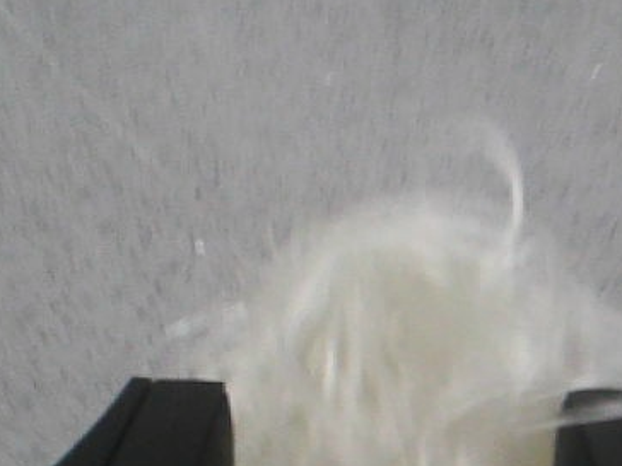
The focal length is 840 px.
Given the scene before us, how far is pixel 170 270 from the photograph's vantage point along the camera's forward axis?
1.072 feet

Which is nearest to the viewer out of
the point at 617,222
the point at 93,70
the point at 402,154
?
the point at 617,222

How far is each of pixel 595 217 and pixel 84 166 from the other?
0.214 m

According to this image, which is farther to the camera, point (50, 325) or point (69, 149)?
point (69, 149)

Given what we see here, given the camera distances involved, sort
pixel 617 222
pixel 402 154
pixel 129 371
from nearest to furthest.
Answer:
pixel 129 371
pixel 617 222
pixel 402 154

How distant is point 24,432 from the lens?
28.5cm

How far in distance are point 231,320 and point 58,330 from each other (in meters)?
0.061

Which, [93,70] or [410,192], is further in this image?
[93,70]

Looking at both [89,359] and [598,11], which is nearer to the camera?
[89,359]

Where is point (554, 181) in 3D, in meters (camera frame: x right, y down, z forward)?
(0.101, -0.021, 0.341)

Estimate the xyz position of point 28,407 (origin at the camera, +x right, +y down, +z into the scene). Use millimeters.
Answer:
(-94, 58, 292)

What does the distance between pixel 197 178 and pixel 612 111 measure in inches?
7.31

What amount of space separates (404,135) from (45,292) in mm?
159

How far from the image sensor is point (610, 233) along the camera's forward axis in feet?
1.051

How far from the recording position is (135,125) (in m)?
0.385

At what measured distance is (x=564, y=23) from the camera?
413 millimetres

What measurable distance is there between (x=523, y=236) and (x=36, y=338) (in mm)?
184

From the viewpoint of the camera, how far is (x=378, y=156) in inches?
14.17

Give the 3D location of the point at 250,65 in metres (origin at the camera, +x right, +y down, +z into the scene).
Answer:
(-0.029, -0.080, 0.408)

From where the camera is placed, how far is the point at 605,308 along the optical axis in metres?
0.297

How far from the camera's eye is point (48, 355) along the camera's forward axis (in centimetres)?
30.5

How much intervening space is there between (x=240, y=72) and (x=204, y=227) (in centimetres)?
9.9

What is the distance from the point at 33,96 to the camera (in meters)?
0.404
